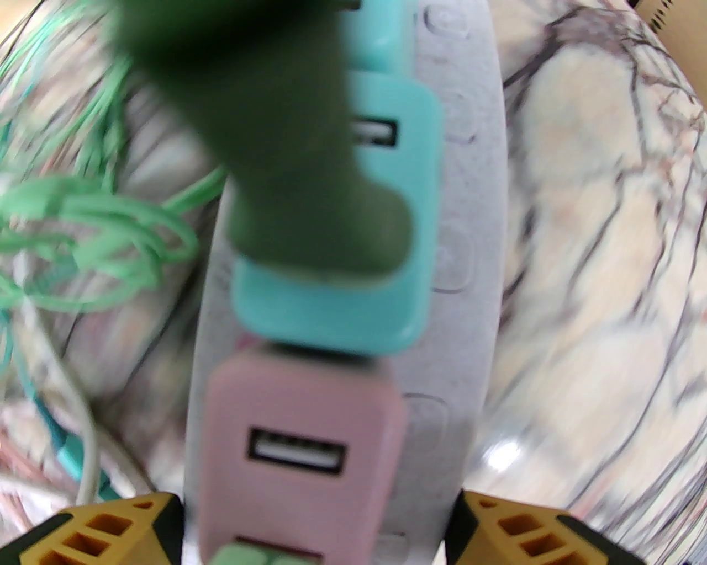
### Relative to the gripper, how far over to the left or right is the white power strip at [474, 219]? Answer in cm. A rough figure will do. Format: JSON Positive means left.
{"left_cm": -3}

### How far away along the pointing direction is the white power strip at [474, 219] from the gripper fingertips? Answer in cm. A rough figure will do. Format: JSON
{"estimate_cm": 2}

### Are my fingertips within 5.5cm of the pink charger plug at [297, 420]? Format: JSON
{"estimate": true}

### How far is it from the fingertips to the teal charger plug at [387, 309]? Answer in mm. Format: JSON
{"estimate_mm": 55}

